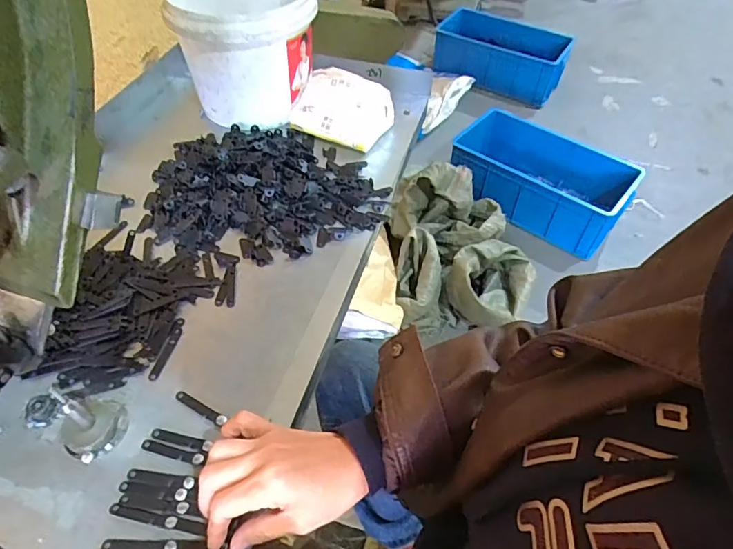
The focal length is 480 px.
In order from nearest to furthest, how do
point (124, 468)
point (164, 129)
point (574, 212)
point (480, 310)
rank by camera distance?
point (124, 468) < point (164, 129) < point (480, 310) < point (574, 212)

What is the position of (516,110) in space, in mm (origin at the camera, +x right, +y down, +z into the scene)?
(737, -804, 2352)

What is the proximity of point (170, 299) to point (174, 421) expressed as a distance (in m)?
0.127

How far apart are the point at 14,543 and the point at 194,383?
0.524 feet

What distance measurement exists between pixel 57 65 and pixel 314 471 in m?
0.279

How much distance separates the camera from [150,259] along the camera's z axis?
1.681 feet

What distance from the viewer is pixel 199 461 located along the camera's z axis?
37.5cm

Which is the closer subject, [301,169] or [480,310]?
[301,169]

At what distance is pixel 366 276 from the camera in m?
1.368

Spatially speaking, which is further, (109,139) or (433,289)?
(433,289)

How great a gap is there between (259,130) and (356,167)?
0.159m

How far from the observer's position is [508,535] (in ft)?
0.813

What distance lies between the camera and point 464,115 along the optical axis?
214.4 centimetres

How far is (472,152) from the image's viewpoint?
65.61 inches

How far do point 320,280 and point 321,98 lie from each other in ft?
0.891

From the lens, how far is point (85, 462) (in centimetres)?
37.7

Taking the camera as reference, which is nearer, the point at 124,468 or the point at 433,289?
the point at 124,468

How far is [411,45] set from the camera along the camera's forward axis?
8.033 ft

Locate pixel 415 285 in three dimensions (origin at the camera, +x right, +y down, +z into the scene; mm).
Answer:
(145, 34, 1428)

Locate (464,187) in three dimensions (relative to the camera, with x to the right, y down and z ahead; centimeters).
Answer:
(30.8, -27.3, 149.8)

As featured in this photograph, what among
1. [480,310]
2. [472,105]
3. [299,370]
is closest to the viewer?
[299,370]

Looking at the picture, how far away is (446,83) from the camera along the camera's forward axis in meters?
2.082

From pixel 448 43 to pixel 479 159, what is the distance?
947mm
